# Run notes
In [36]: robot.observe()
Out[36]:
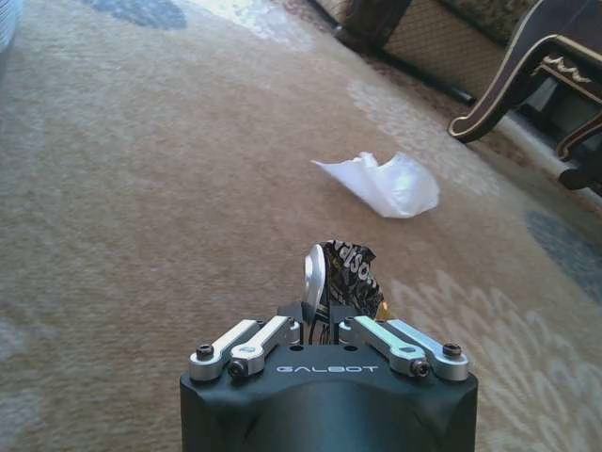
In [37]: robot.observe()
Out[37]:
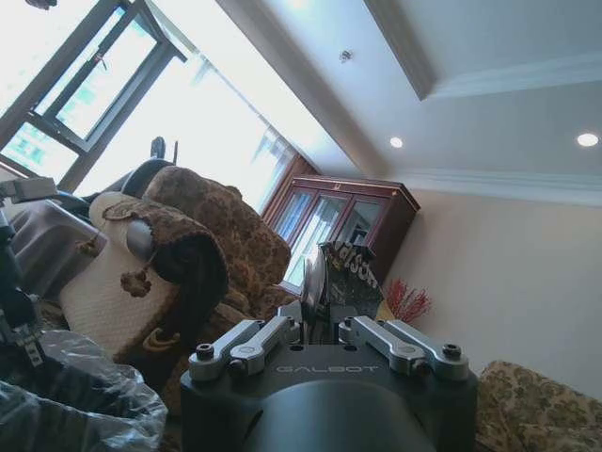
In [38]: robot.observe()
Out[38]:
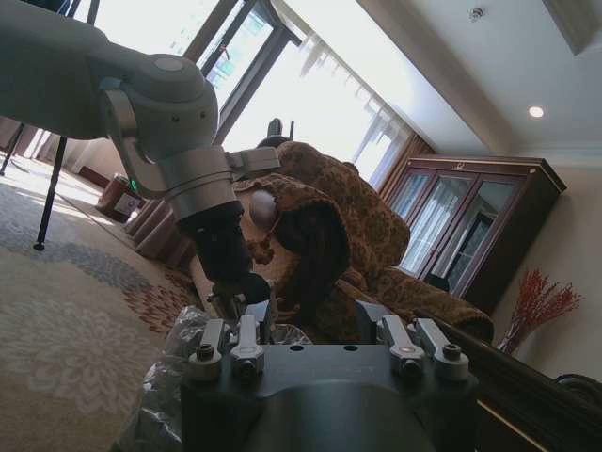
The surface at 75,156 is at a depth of 314.2 cm.
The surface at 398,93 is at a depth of 355.0 cm.
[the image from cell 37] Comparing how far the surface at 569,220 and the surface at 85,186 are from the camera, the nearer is the surface at 569,220.
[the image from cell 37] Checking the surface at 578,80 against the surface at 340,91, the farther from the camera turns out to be the surface at 340,91.
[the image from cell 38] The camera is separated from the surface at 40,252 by 119.7 cm.
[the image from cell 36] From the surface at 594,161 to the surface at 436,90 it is 63.1 cm.
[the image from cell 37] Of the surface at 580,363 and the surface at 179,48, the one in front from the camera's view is the surface at 580,363.
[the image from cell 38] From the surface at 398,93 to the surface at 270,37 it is 136.0 cm.
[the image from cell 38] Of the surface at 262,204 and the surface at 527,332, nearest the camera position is the surface at 262,204.
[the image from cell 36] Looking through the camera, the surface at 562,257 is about 71.1 cm away.
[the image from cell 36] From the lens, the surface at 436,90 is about 152.8 cm away.
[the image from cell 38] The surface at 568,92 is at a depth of 266.2 cm.
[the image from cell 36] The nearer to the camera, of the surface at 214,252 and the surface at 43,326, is the surface at 43,326.
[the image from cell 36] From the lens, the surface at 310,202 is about 40.7 cm away.
